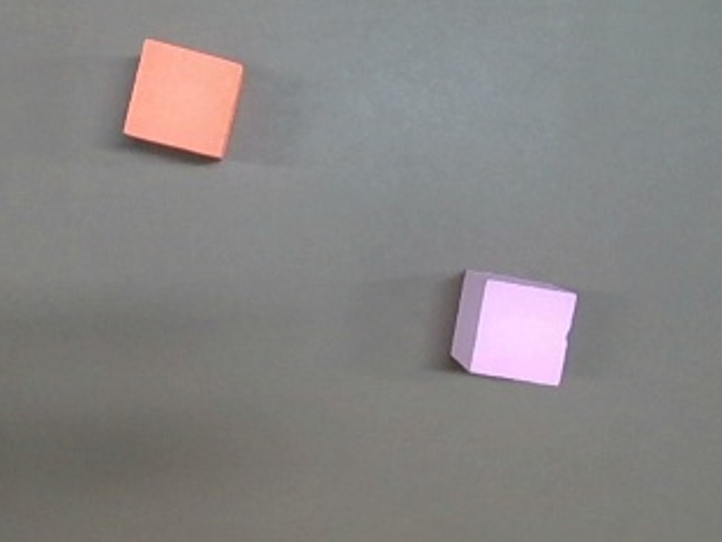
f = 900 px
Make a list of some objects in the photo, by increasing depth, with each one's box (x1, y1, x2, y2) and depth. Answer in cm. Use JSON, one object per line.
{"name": "orange cube", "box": [125, 39, 245, 159], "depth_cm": 54.9}
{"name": "pink cube", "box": [452, 270, 577, 385], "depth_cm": 57.0}

